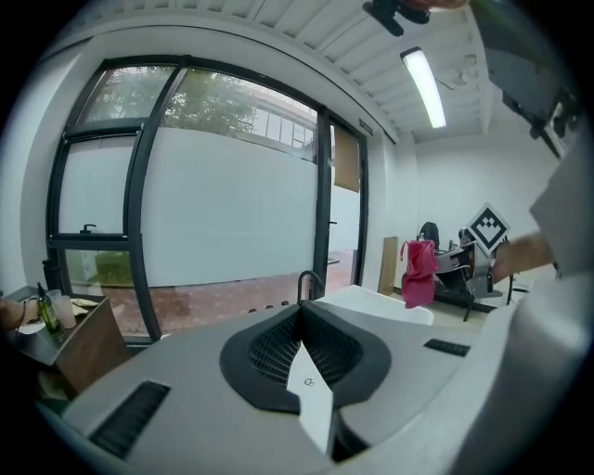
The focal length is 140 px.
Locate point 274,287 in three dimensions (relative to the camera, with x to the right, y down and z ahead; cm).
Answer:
(-22.3, 50.4, 131.7)

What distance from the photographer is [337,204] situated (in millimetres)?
1646

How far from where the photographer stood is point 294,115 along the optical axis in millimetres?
1256

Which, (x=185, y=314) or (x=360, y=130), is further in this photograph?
(x=360, y=130)

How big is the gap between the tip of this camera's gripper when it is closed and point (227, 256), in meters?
1.10

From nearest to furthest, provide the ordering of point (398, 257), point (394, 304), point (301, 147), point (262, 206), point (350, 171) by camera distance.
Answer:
point (394, 304)
point (262, 206)
point (301, 147)
point (350, 171)
point (398, 257)

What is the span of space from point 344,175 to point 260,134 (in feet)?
3.74

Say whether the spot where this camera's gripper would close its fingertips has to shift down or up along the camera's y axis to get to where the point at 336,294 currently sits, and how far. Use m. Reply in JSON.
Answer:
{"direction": "down", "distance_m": 0.436}

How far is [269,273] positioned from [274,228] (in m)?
0.42

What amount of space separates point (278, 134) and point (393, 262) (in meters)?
2.40

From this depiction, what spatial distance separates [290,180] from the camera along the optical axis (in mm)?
1301

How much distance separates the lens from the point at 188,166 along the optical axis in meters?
0.83

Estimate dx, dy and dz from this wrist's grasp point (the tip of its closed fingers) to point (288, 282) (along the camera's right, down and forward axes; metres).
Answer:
(-0.100, 0.428, 1.289)

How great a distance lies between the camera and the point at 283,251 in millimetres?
1329

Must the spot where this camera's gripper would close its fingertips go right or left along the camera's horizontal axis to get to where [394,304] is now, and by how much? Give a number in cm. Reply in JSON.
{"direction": "right", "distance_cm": 72.0}

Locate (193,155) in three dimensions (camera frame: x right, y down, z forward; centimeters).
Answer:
(-78.2, -60.9, 83.1)

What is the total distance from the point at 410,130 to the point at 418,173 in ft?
2.63

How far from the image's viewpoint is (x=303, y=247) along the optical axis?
4.747 ft

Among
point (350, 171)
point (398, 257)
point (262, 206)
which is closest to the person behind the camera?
point (262, 206)

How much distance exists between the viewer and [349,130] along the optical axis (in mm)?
1710

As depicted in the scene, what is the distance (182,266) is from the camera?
0.86 meters

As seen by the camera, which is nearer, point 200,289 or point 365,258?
point 200,289

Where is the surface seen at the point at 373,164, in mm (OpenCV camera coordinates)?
(1175, -1098, 1867)

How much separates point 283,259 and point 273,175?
2.589 ft

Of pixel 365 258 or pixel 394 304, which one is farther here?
pixel 365 258

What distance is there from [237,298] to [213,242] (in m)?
0.53

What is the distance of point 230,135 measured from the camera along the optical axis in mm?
960
